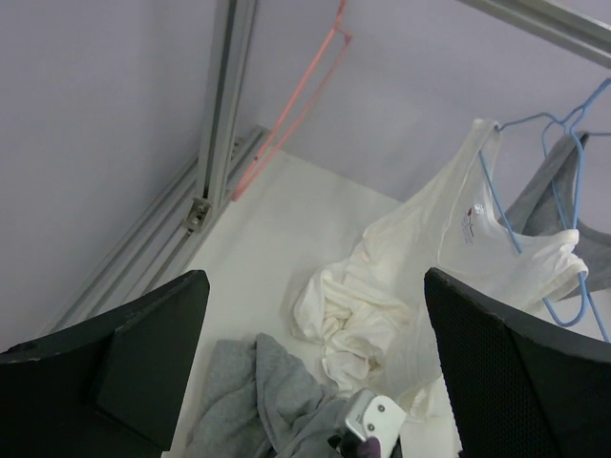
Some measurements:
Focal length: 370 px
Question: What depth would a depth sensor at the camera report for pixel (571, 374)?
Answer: Roughly 0.063 m.

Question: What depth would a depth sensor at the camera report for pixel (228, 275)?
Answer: Roughly 0.635 m.

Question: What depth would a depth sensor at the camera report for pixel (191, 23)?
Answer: Roughly 0.582 m.

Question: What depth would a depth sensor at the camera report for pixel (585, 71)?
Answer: Roughly 0.640 m.

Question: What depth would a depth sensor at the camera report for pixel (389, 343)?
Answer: Roughly 0.544 m.

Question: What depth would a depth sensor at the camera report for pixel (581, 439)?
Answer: Roughly 0.063 m.

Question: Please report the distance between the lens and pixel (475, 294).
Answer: 0.111 m from the camera.

